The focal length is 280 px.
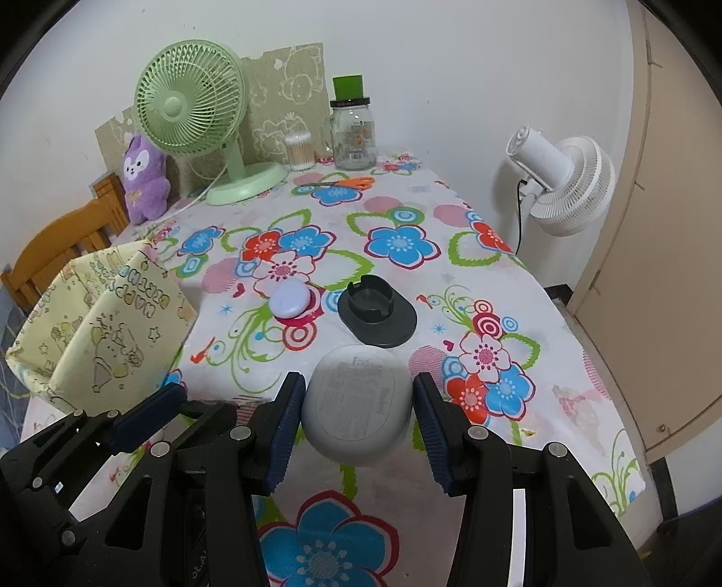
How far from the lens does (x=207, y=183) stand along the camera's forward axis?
55.0 centimetres

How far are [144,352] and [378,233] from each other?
0.886 ft

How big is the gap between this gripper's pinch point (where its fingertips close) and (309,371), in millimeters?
78

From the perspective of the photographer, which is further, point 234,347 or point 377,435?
point 234,347

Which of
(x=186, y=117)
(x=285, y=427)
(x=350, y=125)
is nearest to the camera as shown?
(x=285, y=427)

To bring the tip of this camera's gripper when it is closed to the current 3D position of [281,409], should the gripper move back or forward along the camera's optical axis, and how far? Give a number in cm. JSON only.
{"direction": "back", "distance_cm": 3.9}

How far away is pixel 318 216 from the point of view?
0.355 meters

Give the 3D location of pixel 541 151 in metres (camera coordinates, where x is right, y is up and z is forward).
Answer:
(0.401, 0.345, 0.439)

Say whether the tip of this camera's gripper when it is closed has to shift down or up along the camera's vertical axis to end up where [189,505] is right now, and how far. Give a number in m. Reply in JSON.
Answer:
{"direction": "down", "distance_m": 0.025}

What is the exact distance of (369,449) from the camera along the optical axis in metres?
0.094

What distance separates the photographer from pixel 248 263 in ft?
0.979

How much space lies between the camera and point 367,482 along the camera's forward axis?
0.464 feet

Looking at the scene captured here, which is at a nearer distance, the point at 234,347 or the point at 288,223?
the point at 234,347

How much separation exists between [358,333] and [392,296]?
0.127 feet

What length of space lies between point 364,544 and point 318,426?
8.9 cm

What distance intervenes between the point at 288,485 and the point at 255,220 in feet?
1.144

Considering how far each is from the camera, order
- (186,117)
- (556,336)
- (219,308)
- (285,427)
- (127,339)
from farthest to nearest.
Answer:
1. (186,117)
2. (219,308)
3. (556,336)
4. (127,339)
5. (285,427)

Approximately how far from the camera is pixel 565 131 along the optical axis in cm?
53.2

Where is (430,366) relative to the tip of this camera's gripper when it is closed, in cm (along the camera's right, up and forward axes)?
(5.0, -0.5, 6.2)

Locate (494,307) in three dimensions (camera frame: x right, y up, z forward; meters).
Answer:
(0.119, 0.002, 0.223)

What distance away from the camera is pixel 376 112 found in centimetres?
51.0

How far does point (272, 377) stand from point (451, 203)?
0.326 metres

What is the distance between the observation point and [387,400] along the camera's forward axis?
10.3 cm

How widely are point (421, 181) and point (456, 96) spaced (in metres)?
0.327

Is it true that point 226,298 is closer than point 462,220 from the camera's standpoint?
Yes

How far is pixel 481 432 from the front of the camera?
7.4 centimetres

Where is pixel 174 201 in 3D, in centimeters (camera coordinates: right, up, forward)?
(-43.9, 25.6, 52.0)
